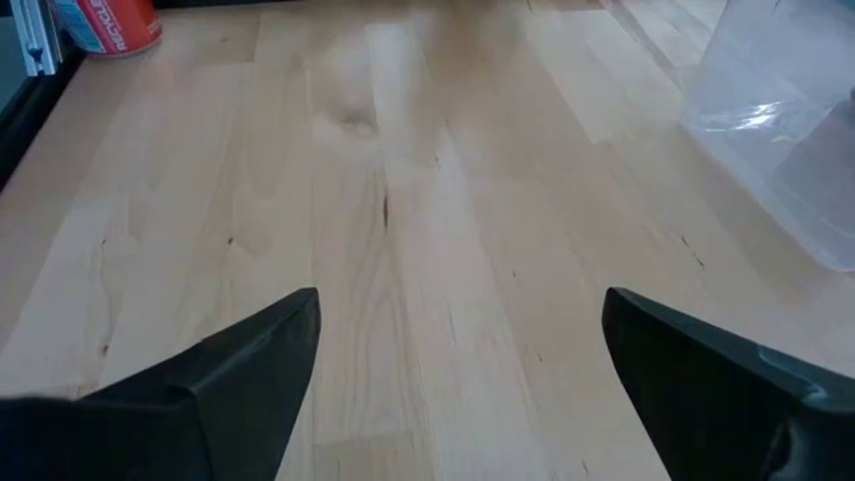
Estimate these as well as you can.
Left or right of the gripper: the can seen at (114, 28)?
My answer: left.

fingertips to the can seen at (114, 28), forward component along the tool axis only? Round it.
That'd be 27 centimetres.

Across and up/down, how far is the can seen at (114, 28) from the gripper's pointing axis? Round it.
It's 25 centimetres to the left and 9 centimetres up in the gripper's frame.

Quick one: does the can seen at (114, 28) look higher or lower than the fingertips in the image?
In the image, the can seen at (114, 28) appears higher than the fingertips.

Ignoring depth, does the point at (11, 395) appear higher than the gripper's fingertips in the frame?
No.

